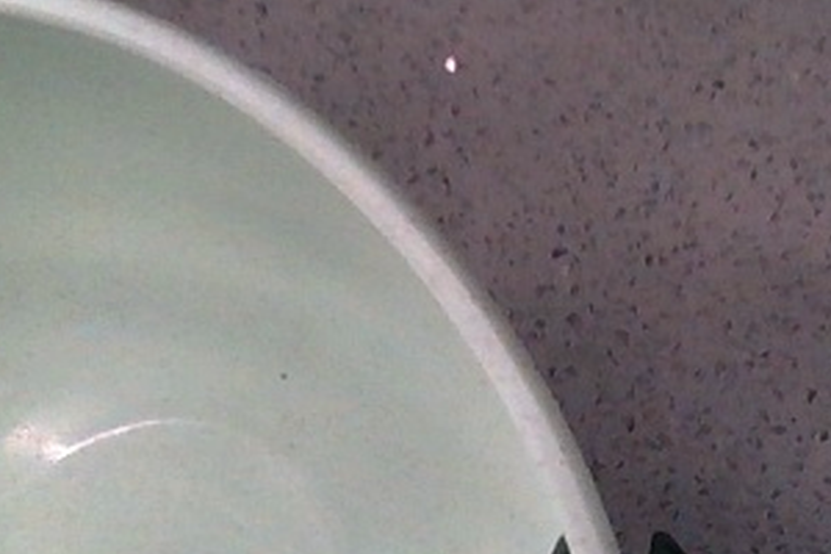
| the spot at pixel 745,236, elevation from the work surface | 0 millimeters |
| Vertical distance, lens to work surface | 202 millimeters |
